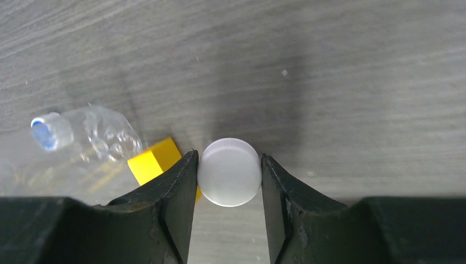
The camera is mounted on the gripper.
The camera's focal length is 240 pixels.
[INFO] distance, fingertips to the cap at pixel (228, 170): 0.7 in
